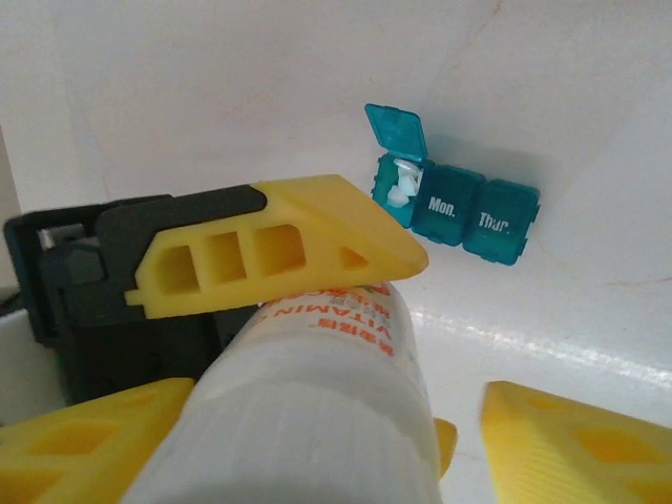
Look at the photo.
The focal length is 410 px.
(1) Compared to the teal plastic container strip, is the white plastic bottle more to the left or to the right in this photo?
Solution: Left
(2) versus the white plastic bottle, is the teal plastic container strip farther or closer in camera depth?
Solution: Farther
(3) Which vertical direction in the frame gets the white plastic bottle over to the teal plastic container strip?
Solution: Up
